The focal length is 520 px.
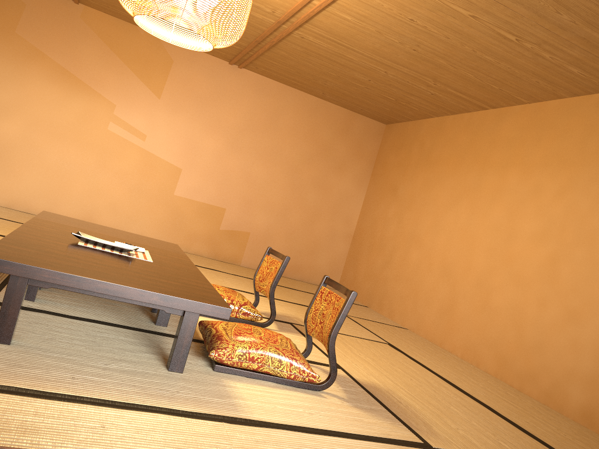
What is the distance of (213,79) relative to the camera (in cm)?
659

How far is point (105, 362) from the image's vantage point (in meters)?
2.20

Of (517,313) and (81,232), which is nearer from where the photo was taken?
(81,232)

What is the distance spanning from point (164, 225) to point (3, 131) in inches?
81.8

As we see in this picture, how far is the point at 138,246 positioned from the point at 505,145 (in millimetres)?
3633

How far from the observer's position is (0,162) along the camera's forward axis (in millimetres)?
5905

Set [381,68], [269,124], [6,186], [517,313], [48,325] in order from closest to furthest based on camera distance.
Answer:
[48,325] → [517,313] → [381,68] → [6,186] → [269,124]

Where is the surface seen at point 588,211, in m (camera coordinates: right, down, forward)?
(2.24, -0.18, 4.03)

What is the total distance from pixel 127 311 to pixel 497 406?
2.47 m

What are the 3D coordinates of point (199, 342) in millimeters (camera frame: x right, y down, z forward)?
(-561, 601, 2900)

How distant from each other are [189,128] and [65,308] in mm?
4147

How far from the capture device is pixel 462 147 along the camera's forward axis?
5.71 meters

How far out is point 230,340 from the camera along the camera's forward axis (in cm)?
256

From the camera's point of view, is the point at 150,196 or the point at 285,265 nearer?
the point at 285,265

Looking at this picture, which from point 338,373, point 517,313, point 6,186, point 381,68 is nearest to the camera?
point 338,373

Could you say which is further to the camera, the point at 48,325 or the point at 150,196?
the point at 150,196

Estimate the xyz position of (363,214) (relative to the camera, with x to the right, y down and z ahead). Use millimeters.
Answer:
(916, -295, 7415)

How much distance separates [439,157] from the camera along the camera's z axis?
605 cm

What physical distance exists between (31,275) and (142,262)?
0.82 m

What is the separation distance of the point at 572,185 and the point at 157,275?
343cm

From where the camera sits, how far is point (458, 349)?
4.93 meters

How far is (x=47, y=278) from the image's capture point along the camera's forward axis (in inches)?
78.9

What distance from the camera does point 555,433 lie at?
320cm
